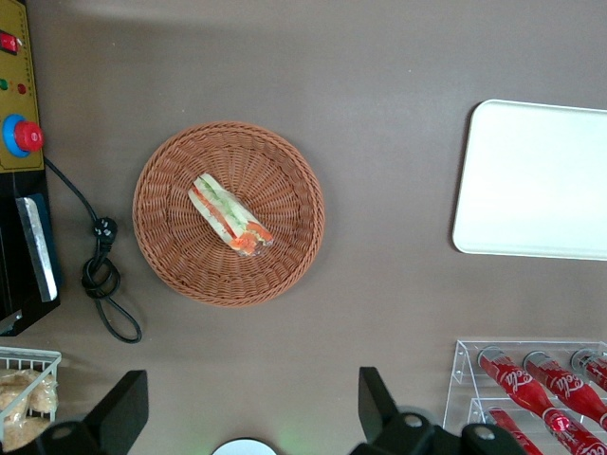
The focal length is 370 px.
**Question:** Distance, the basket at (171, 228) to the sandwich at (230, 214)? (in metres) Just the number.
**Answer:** 0.145

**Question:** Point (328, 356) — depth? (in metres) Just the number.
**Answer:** 0.690

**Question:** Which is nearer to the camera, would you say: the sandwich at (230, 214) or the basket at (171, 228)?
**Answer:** sandwich

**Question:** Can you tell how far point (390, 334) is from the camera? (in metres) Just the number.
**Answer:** 0.690

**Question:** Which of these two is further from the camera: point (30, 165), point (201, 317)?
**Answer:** point (201, 317)

